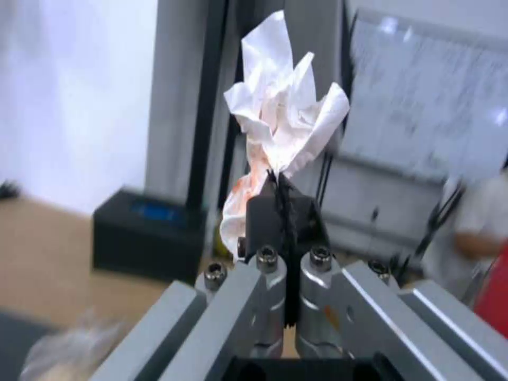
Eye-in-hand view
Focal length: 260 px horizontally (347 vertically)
1. Give me the width of the black rectangular box at (x=148, y=237), please.
[A] 12 cm
[B] 20 cm
[C] 7 cm
[D] 4 cm
[B] 20 cm
